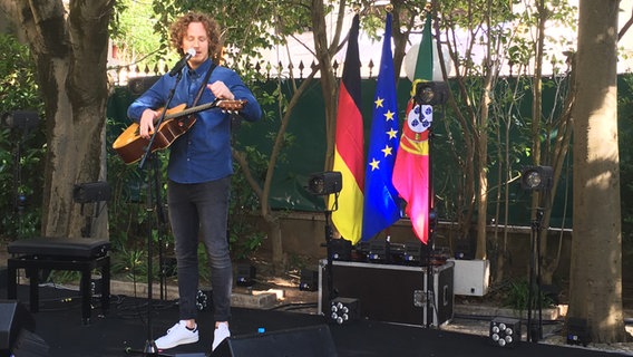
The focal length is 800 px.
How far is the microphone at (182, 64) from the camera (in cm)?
366.2
